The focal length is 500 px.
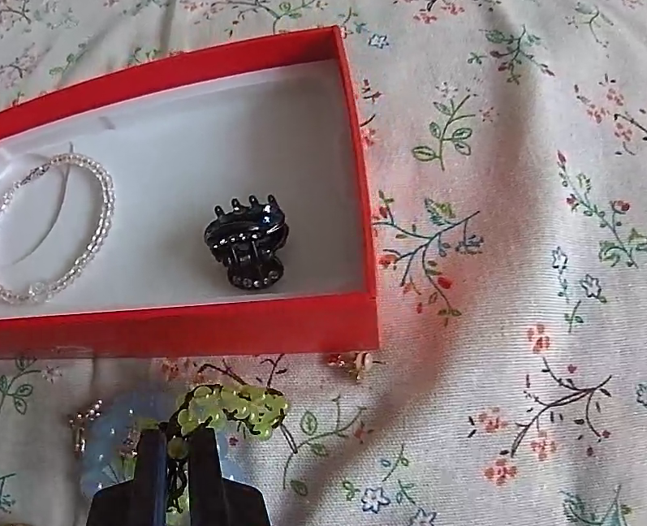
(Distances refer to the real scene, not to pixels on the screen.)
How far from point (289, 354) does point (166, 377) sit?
4.7 centimetres

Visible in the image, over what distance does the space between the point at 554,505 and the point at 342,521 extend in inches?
2.95

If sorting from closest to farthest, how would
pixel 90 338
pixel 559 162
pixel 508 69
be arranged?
pixel 90 338 → pixel 559 162 → pixel 508 69

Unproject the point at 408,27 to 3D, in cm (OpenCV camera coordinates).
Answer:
(4.8, -11.4, 22.5)

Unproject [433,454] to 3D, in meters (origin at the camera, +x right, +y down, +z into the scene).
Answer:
(0.039, 0.060, 0.152)

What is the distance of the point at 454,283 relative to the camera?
0.174 m

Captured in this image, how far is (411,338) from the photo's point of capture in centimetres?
16.9

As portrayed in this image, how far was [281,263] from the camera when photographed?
5.63 inches

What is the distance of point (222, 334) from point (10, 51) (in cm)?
29.7

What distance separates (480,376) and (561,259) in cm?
5.5

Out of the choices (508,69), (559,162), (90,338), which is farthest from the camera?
(508,69)

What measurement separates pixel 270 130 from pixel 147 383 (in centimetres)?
10.3

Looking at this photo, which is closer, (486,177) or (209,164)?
(209,164)

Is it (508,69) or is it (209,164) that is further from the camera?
(508,69)

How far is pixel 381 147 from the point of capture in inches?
7.96

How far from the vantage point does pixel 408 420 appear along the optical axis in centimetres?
15.5

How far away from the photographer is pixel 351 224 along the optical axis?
0.139 m

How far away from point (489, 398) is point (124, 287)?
126 mm

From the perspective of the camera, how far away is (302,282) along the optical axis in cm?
14.0

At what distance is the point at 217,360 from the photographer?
174 millimetres

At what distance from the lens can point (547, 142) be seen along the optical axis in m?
0.190

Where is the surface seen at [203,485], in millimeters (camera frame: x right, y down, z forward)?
(-22, 43, 88)

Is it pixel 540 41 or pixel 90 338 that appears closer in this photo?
pixel 90 338
